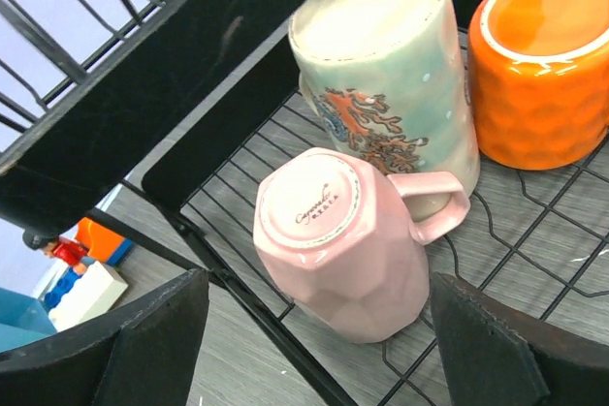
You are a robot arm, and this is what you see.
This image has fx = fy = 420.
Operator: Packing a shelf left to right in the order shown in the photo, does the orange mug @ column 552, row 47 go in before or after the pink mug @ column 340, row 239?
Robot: after
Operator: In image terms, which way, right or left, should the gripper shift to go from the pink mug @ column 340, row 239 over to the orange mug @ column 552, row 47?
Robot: right
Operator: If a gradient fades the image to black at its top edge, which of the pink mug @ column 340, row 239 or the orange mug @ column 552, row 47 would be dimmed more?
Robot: the orange mug
